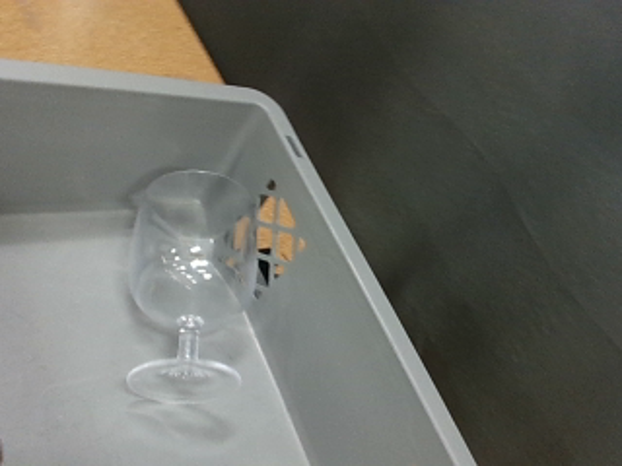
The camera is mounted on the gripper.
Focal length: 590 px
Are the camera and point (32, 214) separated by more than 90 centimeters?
No.
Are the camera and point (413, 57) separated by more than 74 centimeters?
No.
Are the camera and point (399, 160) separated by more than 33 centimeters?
Yes.
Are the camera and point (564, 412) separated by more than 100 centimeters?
No.
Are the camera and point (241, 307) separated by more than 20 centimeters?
Yes.
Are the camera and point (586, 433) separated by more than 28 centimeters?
Yes.
